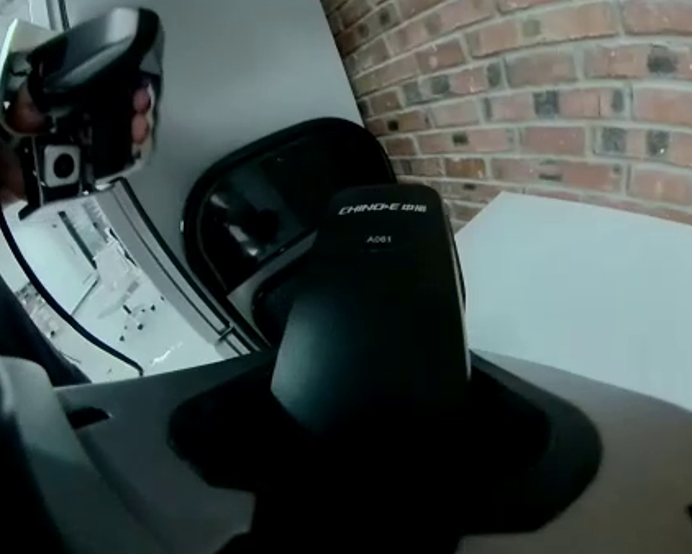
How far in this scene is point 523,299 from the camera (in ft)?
0.810

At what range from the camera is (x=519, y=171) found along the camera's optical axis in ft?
1.182

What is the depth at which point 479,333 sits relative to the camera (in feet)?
0.809

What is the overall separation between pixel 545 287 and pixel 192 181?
21.86 inches

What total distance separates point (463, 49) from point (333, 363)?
1.626ft

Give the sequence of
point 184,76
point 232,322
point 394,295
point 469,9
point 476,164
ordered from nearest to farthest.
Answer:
point 394,295 < point 469,9 < point 184,76 < point 476,164 < point 232,322

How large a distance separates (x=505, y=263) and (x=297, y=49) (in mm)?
549

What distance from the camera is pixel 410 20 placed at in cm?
30.5

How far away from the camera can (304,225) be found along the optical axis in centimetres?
46.3

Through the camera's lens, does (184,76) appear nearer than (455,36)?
No

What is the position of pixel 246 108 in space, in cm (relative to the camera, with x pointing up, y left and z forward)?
(29.6, 19.2, 38.1)

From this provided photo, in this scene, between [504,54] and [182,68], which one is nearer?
[504,54]

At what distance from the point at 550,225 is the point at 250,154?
0.499 metres

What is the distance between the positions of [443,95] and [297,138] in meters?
0.297

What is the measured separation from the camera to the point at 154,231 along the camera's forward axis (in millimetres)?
386

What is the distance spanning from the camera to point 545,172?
0.320 meters

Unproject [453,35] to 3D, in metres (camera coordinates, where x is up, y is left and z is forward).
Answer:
(0.408, -0.172, 0.274)

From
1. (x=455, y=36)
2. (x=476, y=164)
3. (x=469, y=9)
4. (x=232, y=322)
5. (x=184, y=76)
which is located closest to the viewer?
(x=469, y=9)

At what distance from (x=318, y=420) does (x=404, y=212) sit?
0.092m

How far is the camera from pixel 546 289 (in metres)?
0.239

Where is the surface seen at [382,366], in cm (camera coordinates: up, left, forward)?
(-3.3, -1.3, 8.9)

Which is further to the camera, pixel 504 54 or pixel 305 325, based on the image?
pixel 504 54

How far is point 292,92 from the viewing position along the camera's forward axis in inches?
16.07
